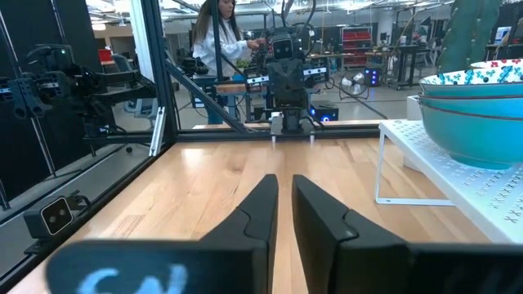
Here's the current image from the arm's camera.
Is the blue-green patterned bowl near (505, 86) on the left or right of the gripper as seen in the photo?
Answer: right
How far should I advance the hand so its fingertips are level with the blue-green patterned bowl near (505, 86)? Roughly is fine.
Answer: 4 inches
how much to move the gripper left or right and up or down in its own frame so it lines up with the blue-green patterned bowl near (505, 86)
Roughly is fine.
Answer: right: 7 inches / up: 1 inch
